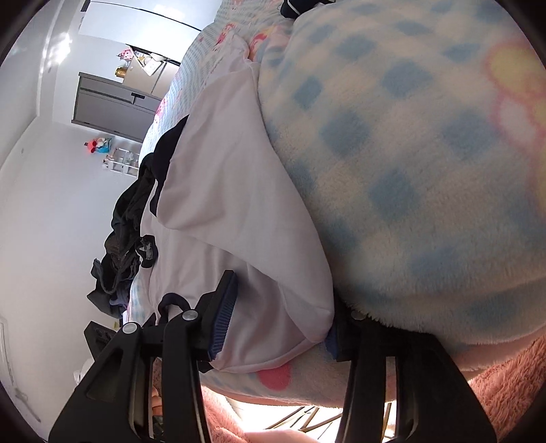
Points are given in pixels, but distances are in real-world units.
- line length pixel (205,349) to pixel (142,296): 0.376 m
- farther from lens, pixel (142,296) or pixel (225,369): pixel (142,296)
- distance camera to pixel (183,281): 0.159 m
- viewer distance to pixel (125,107): 2.060 m
- pixel (205,349) depth estimate: 0.061 m
- depth at pixel (145,201): 0.482 m
- sensor-to-pixel (269,46) distance: 0.129 m
- spatial distance pixel (183,281) to pixel (125,107): 3.196 m
